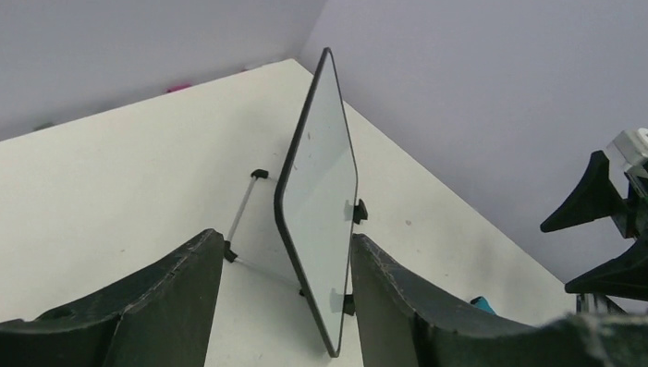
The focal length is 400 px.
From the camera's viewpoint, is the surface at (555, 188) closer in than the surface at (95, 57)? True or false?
False.
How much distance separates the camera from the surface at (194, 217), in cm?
44.5
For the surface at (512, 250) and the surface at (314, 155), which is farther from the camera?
surface at (512, 250)
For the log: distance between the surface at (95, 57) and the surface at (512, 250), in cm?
71.4
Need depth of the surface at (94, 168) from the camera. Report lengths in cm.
42.1
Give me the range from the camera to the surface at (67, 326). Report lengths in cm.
5.8
